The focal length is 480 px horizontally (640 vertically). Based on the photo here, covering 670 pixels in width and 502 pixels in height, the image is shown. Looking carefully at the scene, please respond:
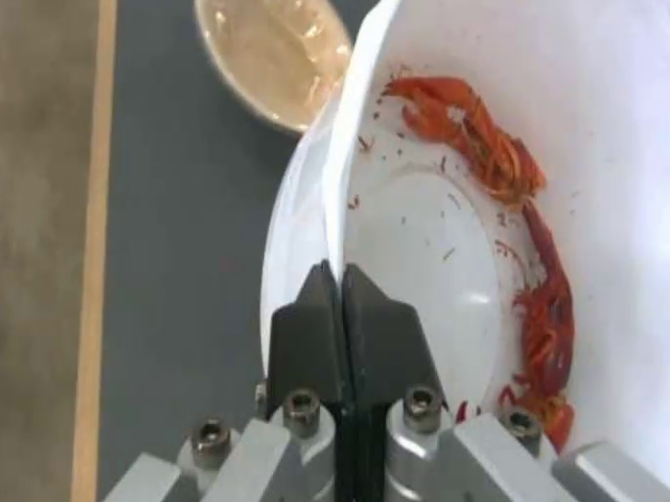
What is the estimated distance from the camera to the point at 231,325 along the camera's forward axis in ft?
1.76

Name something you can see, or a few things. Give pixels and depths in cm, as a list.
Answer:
- bowl (610, 142): 23.8 cm

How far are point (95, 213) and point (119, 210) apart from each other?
2.6 centimetres

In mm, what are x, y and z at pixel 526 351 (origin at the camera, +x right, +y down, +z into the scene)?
(96, 38, 246)

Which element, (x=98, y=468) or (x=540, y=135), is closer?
(x=540, y=135)

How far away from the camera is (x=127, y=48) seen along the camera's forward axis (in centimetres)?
55.2

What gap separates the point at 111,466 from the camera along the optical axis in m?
0.47

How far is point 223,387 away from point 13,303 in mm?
942

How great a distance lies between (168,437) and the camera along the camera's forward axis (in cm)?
49.2

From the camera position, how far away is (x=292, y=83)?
0.60 m

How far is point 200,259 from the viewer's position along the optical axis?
21.22 inches

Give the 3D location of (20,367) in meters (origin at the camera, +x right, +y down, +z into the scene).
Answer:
(-0.795, 0.222, 1.129)

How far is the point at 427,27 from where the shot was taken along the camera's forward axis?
20.5 cm

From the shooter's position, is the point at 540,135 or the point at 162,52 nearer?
the point at 540,135

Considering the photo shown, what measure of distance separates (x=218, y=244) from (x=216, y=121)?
0.12 m

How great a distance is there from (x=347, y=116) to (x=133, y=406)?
0.44 m

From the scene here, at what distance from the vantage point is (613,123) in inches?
9.20

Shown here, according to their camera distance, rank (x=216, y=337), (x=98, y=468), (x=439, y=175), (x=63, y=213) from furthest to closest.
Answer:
(x=63, y=213) > (x=216, y=337) > (x=98, y=468) > (x=439, y=175)
